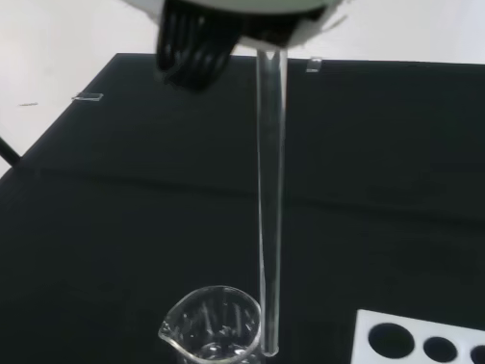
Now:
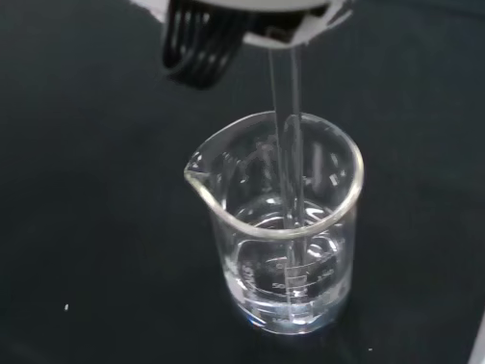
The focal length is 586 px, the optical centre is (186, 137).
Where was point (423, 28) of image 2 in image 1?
[285, 215]
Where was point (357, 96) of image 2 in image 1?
[252, 267]
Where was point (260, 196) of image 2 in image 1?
[205, 345]
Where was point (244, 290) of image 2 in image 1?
out of view
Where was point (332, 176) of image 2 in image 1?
[247, 324]
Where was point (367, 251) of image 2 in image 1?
out of view
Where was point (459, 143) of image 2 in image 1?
[320, 292]
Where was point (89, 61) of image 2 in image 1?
[55, 264]
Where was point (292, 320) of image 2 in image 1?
out of view
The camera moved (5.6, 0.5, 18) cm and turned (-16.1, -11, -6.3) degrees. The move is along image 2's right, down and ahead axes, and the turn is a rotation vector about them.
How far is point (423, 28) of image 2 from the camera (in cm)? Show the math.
Match in image 1: (285, 215)
Lens distortion: small
Corrected for the turn = (285, 215) rotated by (16.1, 11, 6.3) degrees = (406, 66)
Parallax in y = 66 - 28 = 38 px
Pixels from centre = 66 - 137 = -71 px
Depth = (focal length · move down - pixels from centre · move ahead) / parallax = (586 · 0.5 - (-71) · 18) / 38 = (293 - (-1278)) / 38 = 1571 / 38 = 41.3 cm
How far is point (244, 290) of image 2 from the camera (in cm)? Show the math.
Match in image 1: out of view, so can't triangulate
Depth ≈ 27.3 cm
